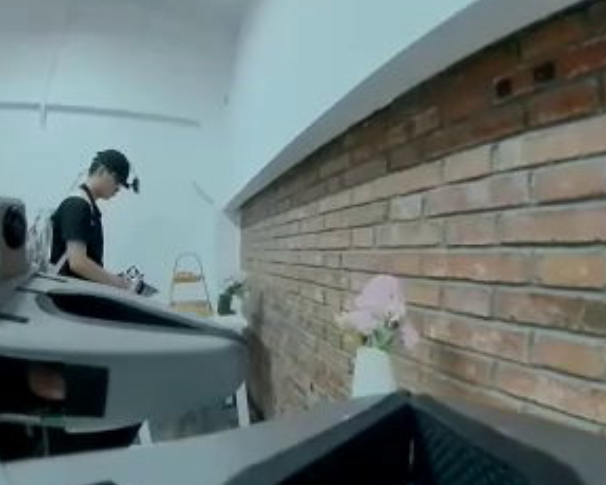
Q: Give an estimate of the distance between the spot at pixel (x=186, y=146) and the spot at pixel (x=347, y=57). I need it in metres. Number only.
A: 2.190
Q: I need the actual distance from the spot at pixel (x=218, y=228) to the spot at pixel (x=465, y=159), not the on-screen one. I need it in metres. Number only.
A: 2.269
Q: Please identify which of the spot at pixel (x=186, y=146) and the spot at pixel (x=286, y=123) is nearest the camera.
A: spot at pixel (x=286, y=123)
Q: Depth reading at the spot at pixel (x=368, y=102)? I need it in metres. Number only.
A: 0.649
